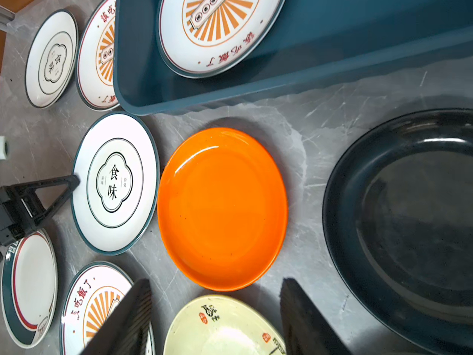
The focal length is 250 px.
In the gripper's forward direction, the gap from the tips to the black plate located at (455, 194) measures 7.9 cm.
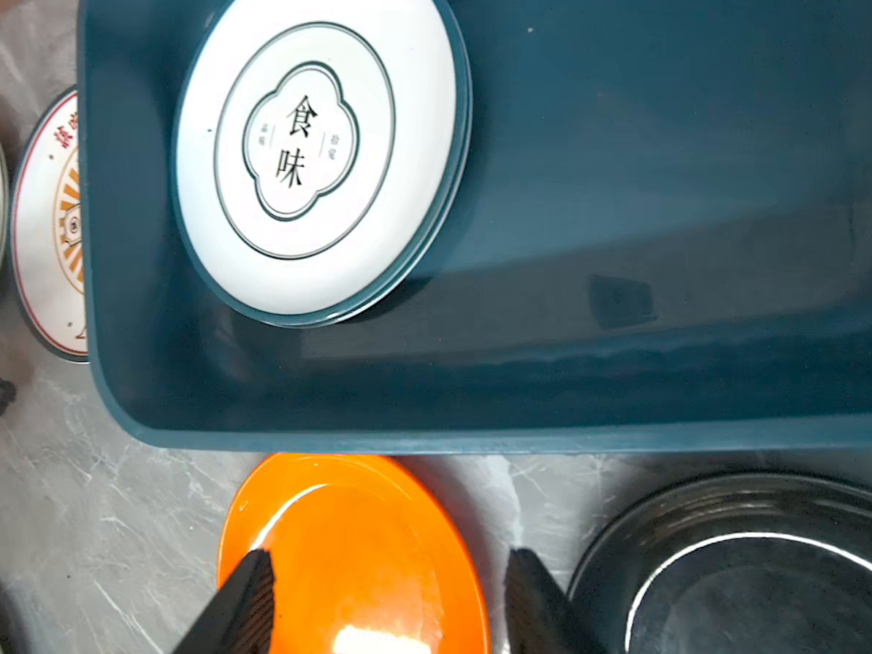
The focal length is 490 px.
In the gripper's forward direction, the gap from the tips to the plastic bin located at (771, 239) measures 10.7 cm.
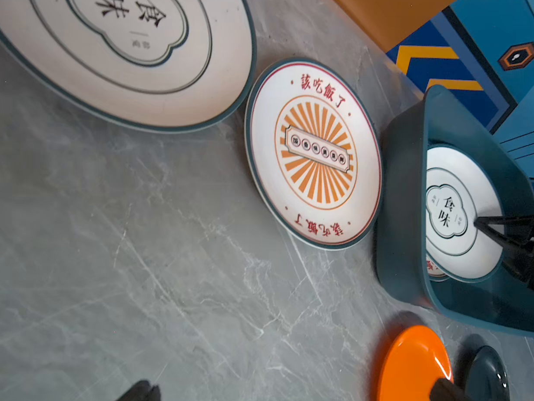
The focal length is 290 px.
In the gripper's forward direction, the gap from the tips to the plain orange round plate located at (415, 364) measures 18.3 cm.
